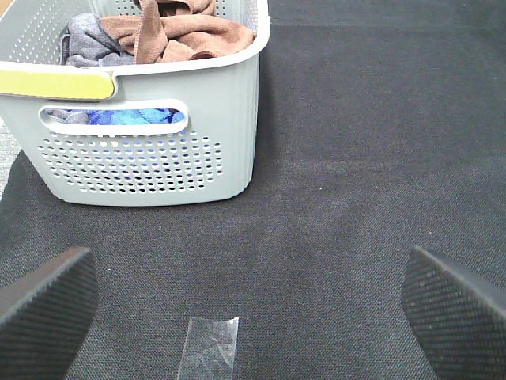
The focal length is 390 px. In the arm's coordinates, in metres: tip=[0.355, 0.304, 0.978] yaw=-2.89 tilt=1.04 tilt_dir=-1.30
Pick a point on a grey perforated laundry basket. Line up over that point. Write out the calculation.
Grey perforated laundry basket: at (150, 157)
Where the gripper would land: below the image
Offset right in the image: about -0.097 m
Offset up in the image: about 0.191 m
Image right, in the arm's axes = (cos(yaw), sin(yaw)) = (cos(-2.89), sin(-2.89)) = (-0.969, -0.249)
Image up, in the arm's axes = (-sin(yaw), cos(yaw)) = (0.249, -0.969)
Move = offset right * image right + offset up * image up = -0.097 * (-0.969, -0.249) + 0.191 * (0.249, -0.969) = (0.142, -0.161) m
Goal = tip + move = (0.355, 0.304) + (0.142, -0.161) = (0.497, 0.143) m
Distance to move = sqrt(0.142^2 + (-0.161)^2) = 0.215 m
Already lined up (within 0.02 m)? 0.215 >= 0.02, so no
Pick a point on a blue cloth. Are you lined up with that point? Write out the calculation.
Blue cloth: at (118, 117)
Where the gripper would land: below the image
Offset right in the image: about -0.138 m
Offset up in the image: about 0.246 m
Image right, in the arm's axes = (cos(yaw), sin(yaw)) = (cos(-2.89), sin(-2.89)) = (-0.969, -0.249)
Image up, in the arm's axes = (-sin(yaw), cos(yaw)) = (0.249, -0.969)
Move = offset right * image right + offset up * image up = -0.138 * (-0.969, -0.249) + 0.246 * (0.249, -0.969) = (0.195, -0.204) m
Goal = tip + move = (0.355, 0.304) + (0.195, -0.204) = (0.550, 0.100) m
Distance to move = sqrt(0.195^2 + (-0.204)^2) = 0.282 m
Lined up (within 0.02 m)? 0.282 >= 0.02, so no
